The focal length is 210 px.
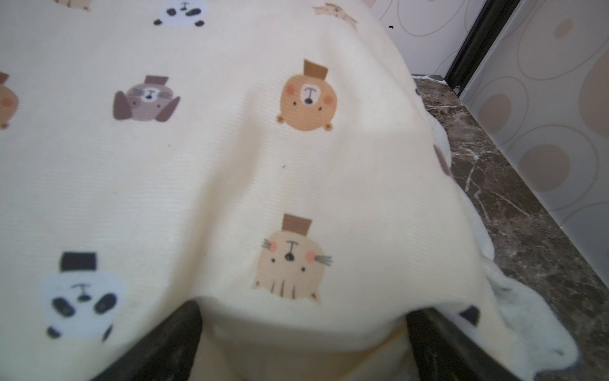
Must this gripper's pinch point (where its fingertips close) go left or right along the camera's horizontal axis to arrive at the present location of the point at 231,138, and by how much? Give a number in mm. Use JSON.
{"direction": "left", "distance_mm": 29}

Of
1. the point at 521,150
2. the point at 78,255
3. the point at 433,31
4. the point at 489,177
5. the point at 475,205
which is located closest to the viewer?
the point at 78,255

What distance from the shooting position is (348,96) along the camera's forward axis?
0.102m

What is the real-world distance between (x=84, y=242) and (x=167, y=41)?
95 millimetres

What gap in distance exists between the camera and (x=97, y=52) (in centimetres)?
10.6

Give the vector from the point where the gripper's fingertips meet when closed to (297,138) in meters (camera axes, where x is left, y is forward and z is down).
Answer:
(0.002, -0.002, -0.071)

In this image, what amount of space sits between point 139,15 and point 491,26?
485mm

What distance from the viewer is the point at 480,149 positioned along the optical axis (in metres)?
0.267

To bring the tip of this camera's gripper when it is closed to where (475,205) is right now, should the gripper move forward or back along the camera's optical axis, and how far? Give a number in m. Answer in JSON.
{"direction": "forward", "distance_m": 0.121}

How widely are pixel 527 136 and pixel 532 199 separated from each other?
0.445ft

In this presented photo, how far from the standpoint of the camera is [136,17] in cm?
11.6

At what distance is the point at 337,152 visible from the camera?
93mm

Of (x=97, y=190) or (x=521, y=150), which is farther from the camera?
(x=521, y=150)

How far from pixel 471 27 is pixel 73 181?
53.6 centimetres

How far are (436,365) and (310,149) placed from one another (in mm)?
80

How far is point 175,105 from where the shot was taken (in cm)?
9.3

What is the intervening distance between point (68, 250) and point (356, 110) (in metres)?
0.122

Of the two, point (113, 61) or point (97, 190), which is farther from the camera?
point (113, 61)

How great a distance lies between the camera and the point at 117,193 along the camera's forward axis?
8.0 centimetres

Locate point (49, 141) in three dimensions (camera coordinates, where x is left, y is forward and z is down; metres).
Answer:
(0.103, 0.087, -0.018)

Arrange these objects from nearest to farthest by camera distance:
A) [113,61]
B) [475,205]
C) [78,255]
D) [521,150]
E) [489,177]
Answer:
[78,255] < [113,61] < [475,205] < [489,177] < [521,150]

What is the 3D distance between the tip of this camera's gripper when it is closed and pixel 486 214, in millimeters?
216

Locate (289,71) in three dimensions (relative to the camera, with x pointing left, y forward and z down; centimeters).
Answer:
(0.6, 10.1, -5.2)

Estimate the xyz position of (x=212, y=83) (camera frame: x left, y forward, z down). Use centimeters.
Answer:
(4.1, 9.7, -4.5)

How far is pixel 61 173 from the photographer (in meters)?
0.082

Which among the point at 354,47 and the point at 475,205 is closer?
the point at 354,47

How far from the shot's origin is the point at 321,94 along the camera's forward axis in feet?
0.328
